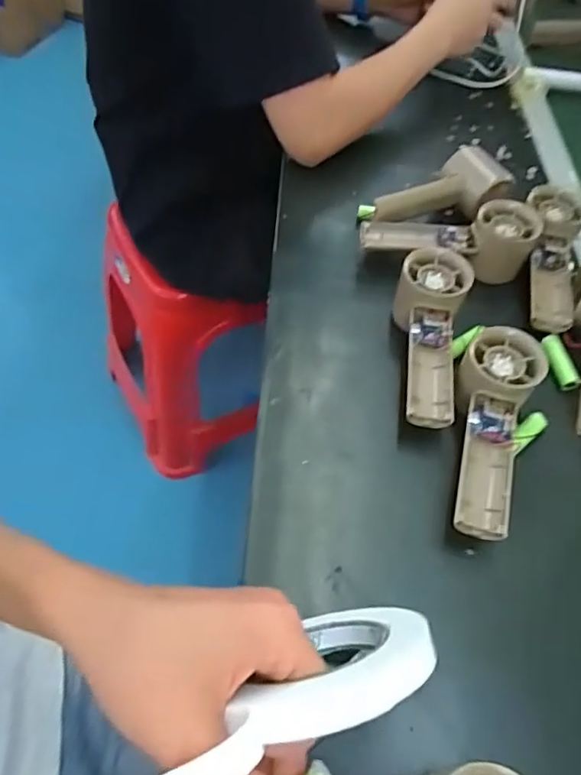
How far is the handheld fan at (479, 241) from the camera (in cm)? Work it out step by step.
Opposite edges: (361, 247), (540, 217)
True span: about 17.1 cm
Apparent span = sqrt((540 - 361)^2 + (247 - 217)^2) = 181 px
Focal length: about 570 px
Depth = focal length * true span / apparent span = 570 * 17.1 / 181 = 53.9 cm
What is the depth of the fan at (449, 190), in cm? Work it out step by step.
Opposite edges: (358, 221), (482, 148)
True span: about 14.5 cm
Apparent span = sqrt((482 - 358)^2 + (221 - 148)^2) = 144 px
Depth = focal length * true span / apparent span = 570 * 14.5 / 144 = 57.4 cm
